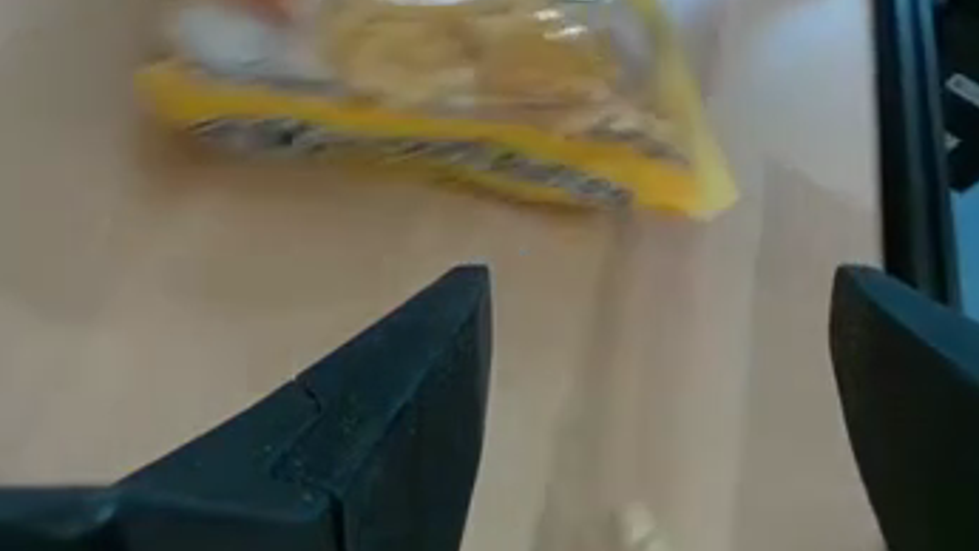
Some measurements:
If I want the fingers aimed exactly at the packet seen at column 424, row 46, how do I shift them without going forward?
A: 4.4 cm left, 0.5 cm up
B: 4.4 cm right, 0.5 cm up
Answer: A
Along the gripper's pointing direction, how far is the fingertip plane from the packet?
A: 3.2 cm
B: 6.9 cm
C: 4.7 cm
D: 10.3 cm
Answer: D
